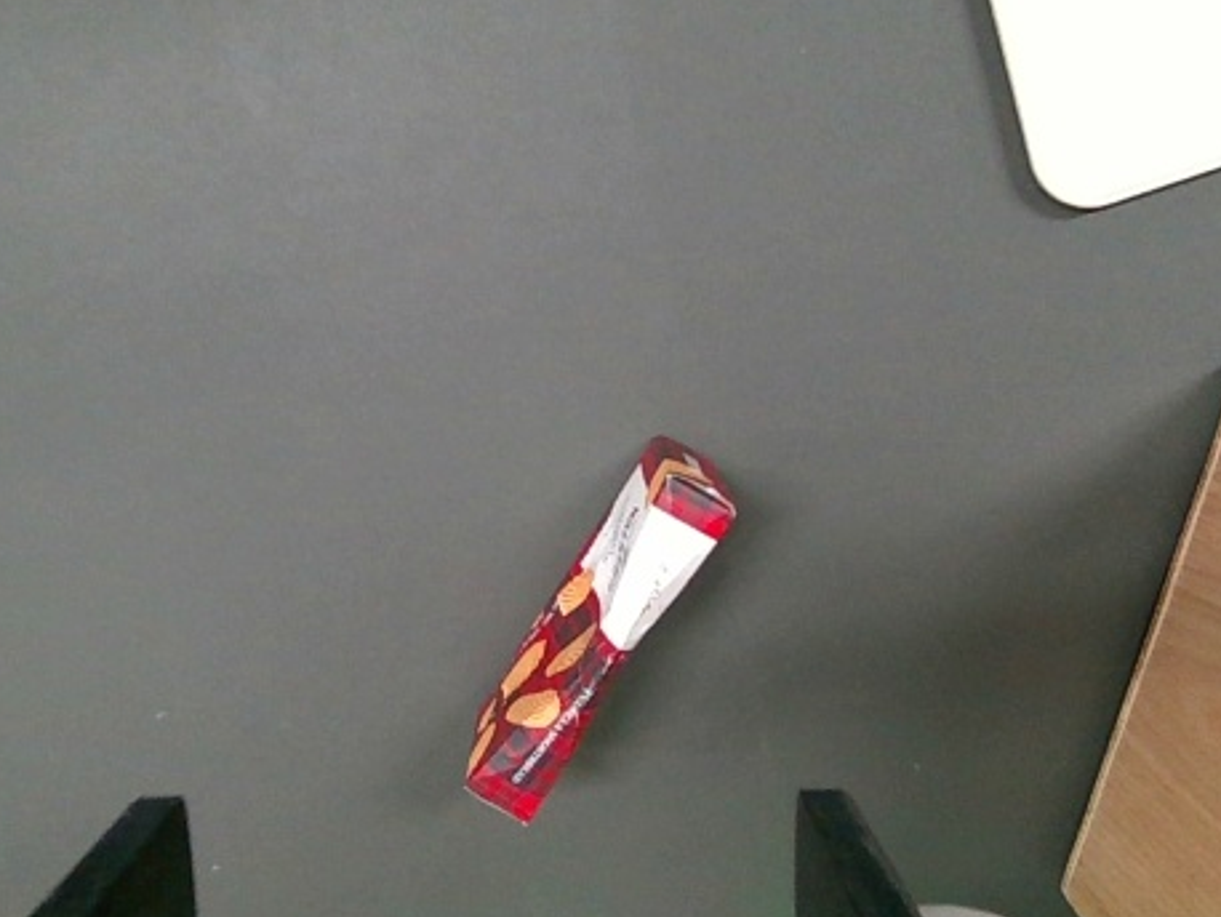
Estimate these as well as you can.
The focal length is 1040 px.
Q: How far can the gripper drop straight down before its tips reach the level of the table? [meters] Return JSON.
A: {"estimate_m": 0.464}
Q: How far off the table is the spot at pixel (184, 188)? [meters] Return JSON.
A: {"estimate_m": 0.000}
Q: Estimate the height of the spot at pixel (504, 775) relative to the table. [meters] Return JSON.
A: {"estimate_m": 0.103}
